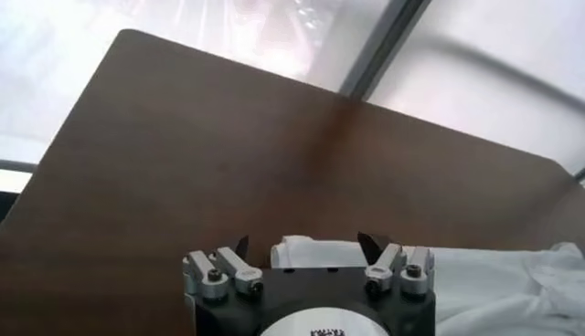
Input: What's the spatial distance between the surface at 532,90 and the surface at 368,149? No need to be exact.
Output: 812 millimetres.
Input: what is distance of the surface at 227,232 to the camera
No need to be exact.
Output: 302 millimetres.
Input: Find the distance between the surface at 365,15 and the camera. No need to be exact.
Output: 711 millimetres.
Input: Where along the depth axis is the surface at 111,115, counting from the camera? No need to be exact.
Output: 348 millimetres.
